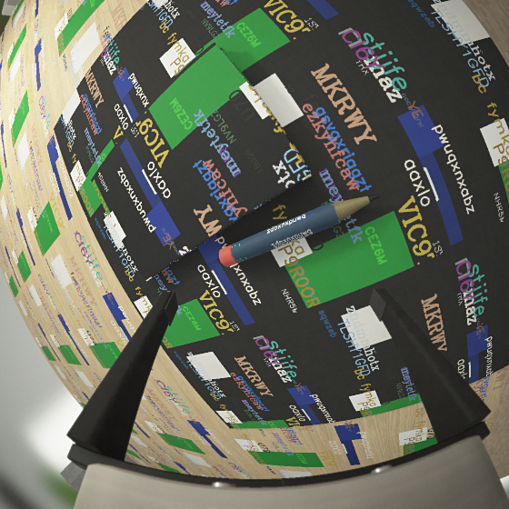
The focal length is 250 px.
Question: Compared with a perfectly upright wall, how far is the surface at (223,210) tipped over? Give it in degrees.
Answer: 90°

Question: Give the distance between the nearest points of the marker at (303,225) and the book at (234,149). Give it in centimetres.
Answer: 1.2 cm

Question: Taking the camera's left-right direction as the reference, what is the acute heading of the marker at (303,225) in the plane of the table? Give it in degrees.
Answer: 27°

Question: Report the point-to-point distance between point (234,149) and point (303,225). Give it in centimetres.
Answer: 6.8 cm

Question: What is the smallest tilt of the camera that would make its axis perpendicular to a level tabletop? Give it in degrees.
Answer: 28°

